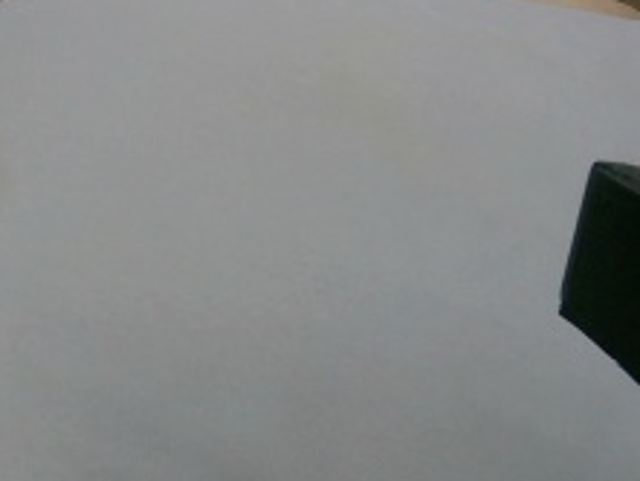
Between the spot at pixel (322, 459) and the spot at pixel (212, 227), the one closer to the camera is the spot at pixel (322, 459).
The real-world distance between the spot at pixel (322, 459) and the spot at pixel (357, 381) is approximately 2.3cm.
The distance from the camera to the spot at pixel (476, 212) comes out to 21.1cm.
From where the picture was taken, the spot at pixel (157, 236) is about 18.2cm away.
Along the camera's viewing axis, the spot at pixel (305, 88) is 26.0cm out.
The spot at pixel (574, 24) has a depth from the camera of 34.2cm.
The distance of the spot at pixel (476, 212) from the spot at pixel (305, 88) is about 9.1cm.
